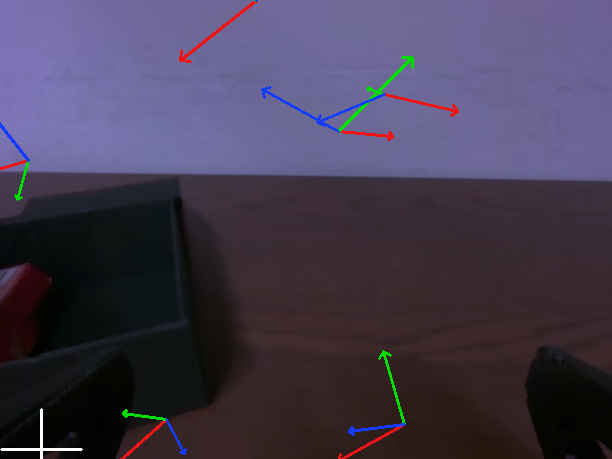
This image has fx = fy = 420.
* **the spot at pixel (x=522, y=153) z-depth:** 57 cm
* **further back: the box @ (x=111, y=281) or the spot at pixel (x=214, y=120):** The spot at pixel (x=214, y=120)
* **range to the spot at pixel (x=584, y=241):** 44 cm
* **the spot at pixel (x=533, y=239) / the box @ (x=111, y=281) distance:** 44 cm
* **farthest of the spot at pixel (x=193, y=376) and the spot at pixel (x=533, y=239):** The spot at pixel (x=533, y=239)
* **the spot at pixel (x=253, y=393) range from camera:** 29 cm
